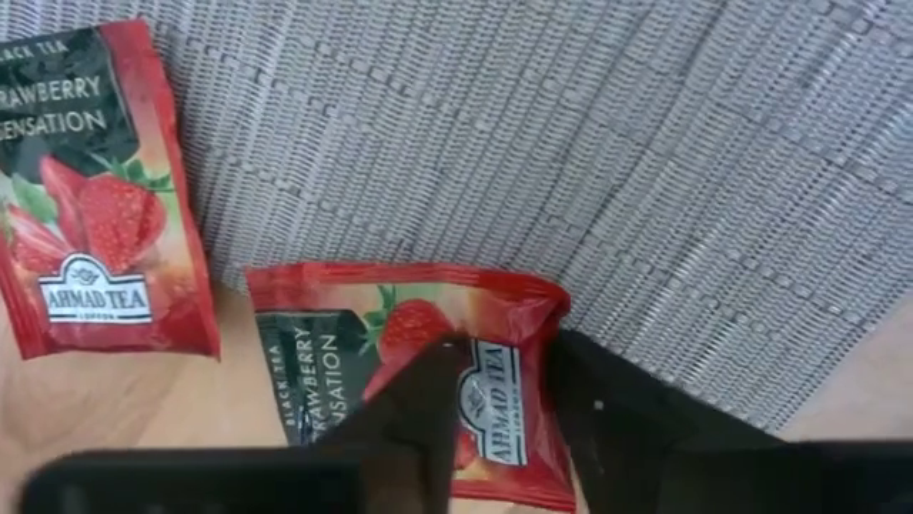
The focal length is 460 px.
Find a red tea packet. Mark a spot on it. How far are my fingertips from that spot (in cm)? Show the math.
Where the fingertips would meet: at (503, 342), depth ≈ 11.0 cm
Red tea packet: at (103, 264), depth ≈ 10.5 cm
Ahead = object depth - fingertip depth = 10.5 - 11.0 = -0.5 cm
Right of the fingertips ≈ -9.2 cm
Down from the fingertips ≈ -1.8 cm
Distance = √(ahead² + right² + down²) = √((-0.5)² + (-9.2)² + (-1.8)²) = 9.4 cm
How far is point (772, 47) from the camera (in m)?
0.076
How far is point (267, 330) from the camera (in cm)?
10.6
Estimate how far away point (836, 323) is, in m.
0.091
